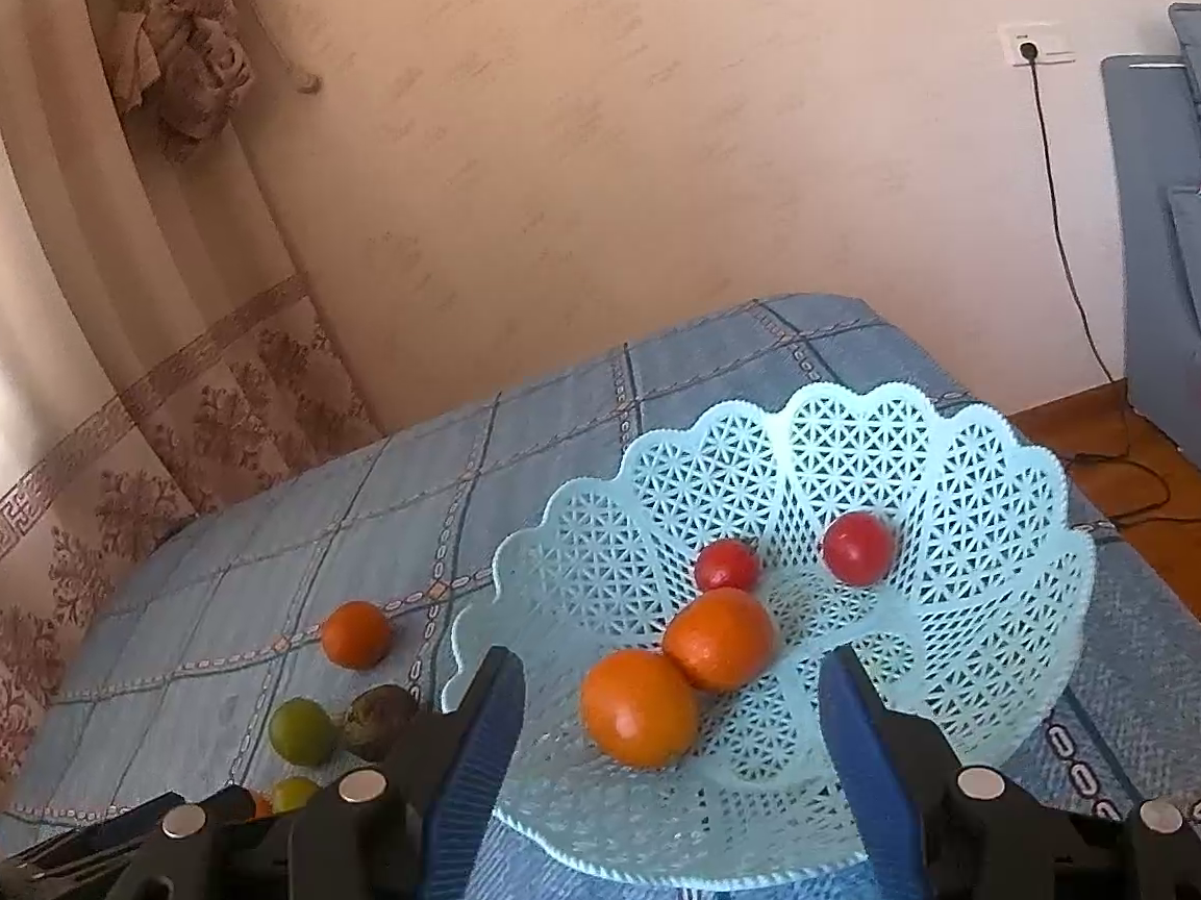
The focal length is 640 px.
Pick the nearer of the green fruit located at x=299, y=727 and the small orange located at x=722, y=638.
The small orange.
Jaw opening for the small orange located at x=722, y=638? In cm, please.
3.5 centimetres.
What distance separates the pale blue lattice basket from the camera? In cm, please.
19.4 centimetres.
